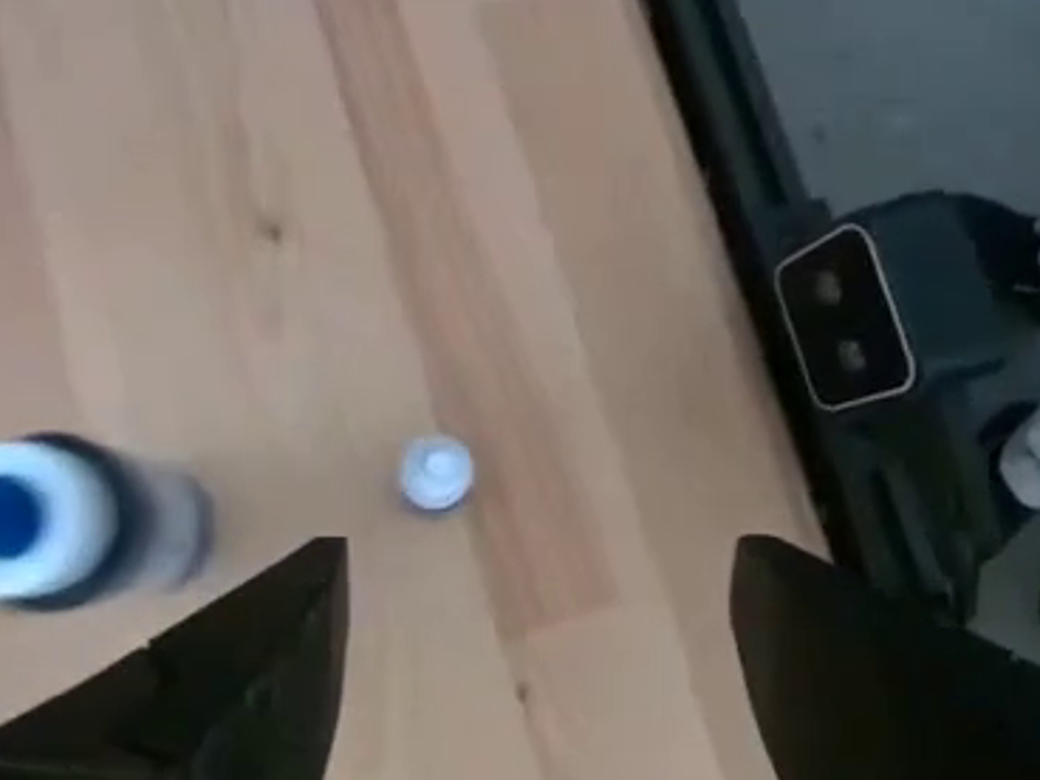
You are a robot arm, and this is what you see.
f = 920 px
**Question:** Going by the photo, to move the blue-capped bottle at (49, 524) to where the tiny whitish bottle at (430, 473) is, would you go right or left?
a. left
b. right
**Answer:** b

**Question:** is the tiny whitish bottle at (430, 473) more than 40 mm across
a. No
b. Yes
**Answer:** a

